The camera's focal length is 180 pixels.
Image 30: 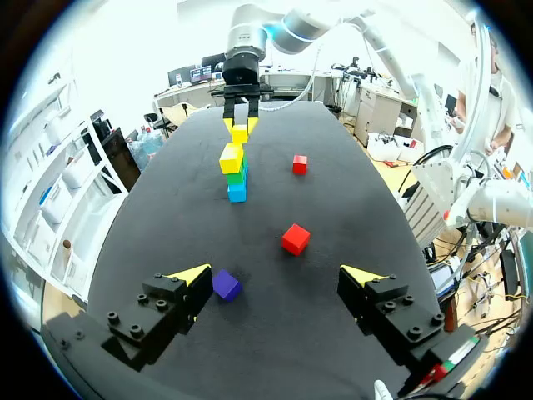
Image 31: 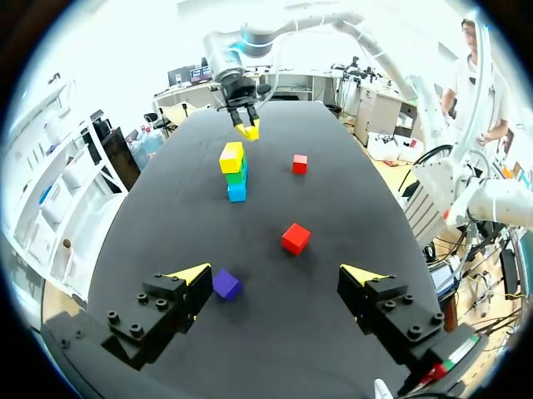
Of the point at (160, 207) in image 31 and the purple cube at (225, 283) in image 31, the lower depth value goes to the purple cube at (225, 283) in image 31.
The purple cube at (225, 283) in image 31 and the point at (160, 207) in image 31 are 25.0 cm apart.
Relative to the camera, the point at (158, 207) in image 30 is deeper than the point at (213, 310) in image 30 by 13.1 cm.
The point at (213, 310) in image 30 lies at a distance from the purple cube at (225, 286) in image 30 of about 4.9 cm.
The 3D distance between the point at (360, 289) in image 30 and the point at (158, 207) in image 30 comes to 40.5 cm.
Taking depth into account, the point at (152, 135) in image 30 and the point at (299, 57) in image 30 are 240.4 cm apart.
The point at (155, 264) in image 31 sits 24.3 cm from the camera.
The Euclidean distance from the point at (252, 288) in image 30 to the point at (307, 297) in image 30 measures 7.7 cm.
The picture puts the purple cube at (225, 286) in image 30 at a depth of 20.3 cm.
